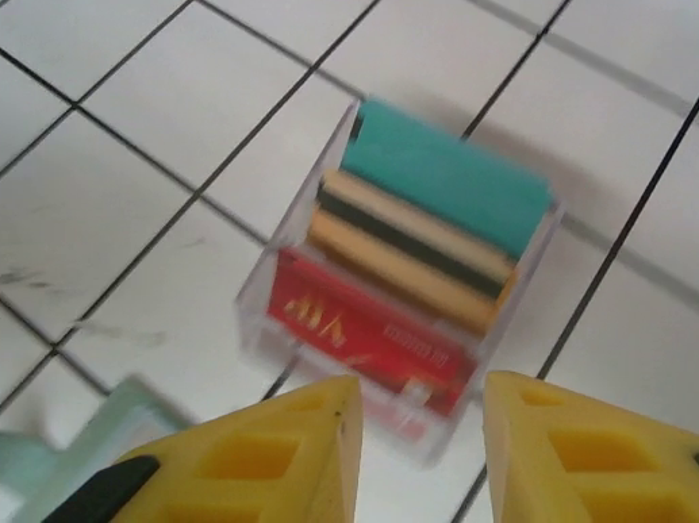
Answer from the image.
Looking down the gripper's axis, the fingertips are behind the red credit card at 321,306 by 11.2 cm.
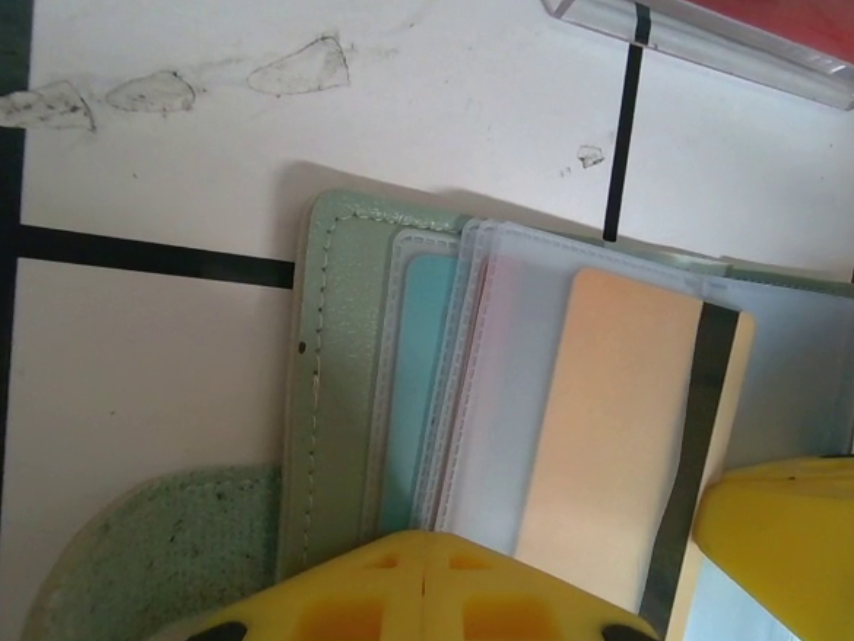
Looking down the gripper's axis, the fingertips are behind the red credit card at 844,28 by 7.1 cm.
